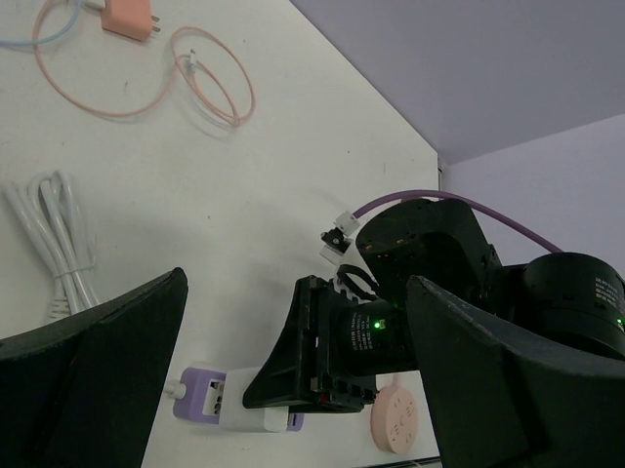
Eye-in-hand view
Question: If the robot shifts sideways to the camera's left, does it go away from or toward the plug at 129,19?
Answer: Toward.

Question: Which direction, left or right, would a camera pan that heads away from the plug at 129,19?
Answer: Right.

